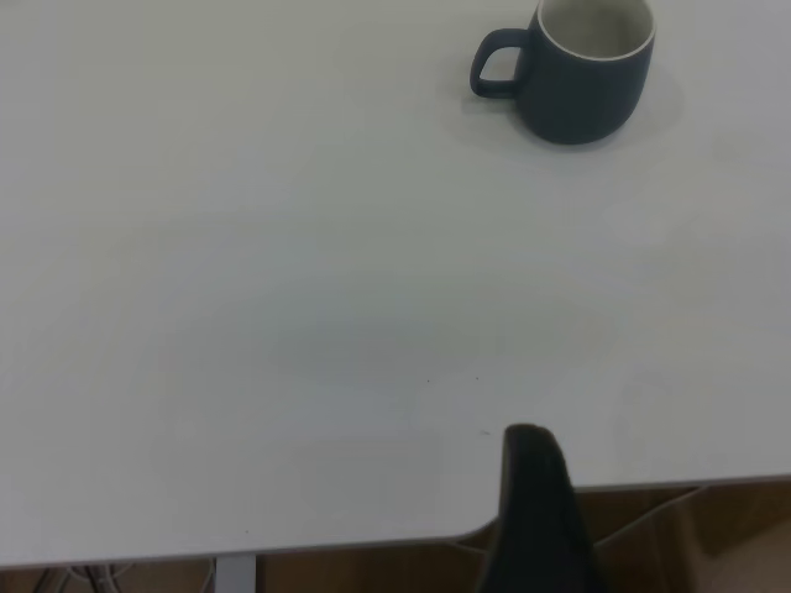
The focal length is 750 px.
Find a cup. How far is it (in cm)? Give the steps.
Pixel: (575, 87)
Edge pixels: (471, 72), (647, 72)
Span in the image = 647 − 471 = 176 px
Real span ≈ 12.2 cm
Depth = focal length × real span / span in the image = 750 × 12.2 / 176 = 52.0 cm
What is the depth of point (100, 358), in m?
0.489
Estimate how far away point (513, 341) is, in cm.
50.0
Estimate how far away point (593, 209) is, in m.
0.544
